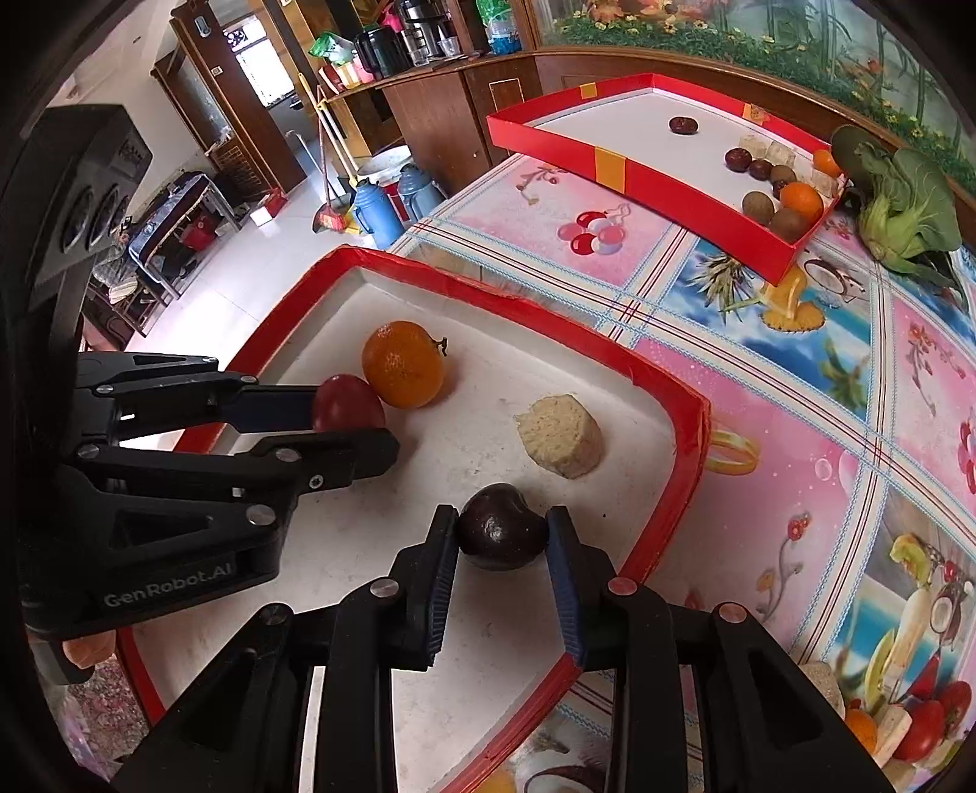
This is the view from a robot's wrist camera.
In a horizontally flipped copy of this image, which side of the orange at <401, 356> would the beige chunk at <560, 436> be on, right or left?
left

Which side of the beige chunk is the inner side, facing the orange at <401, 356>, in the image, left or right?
left

